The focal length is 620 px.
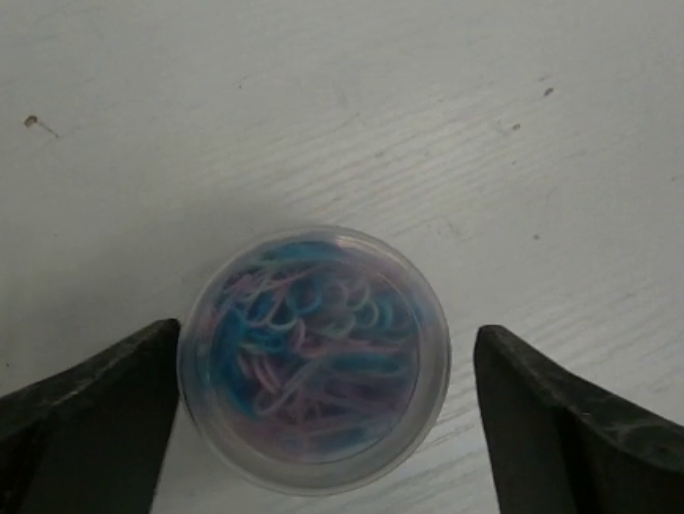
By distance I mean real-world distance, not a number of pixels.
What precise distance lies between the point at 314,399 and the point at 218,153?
0.082 meters

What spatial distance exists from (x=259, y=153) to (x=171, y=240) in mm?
36

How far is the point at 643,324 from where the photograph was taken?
0.196 meters

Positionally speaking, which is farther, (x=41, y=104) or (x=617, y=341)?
(x=617, y=341)

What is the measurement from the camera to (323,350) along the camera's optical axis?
133mm

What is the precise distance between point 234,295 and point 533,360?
0.063m

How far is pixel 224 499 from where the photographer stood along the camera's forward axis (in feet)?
0.597

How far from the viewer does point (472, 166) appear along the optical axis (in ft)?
0.617

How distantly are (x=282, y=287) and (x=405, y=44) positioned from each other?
93 millimetres

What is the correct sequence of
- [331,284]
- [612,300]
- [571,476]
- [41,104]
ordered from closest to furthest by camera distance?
[571,476], [331,284], [41,104], [612,300]

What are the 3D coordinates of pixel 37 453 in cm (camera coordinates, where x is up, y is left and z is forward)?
(-2.6, 4.0, 8.2)

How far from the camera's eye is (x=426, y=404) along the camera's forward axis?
0.140 meters

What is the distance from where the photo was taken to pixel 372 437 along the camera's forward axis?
5.36 inches

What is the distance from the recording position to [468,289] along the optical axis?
0.189m

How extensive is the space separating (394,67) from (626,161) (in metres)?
0.079

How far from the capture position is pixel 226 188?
0.180 meters

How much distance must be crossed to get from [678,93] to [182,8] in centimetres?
15.5

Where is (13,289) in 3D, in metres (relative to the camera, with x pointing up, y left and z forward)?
(-0.009, 0.092, 0.174)

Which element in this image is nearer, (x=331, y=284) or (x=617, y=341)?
(x=331, y=284)

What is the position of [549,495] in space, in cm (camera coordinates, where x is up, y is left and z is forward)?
(-3.6, -3.1, 9.2)

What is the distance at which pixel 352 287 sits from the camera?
134mm

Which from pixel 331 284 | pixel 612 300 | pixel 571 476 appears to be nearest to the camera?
pixel 571 476

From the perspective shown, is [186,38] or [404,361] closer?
[404,361]
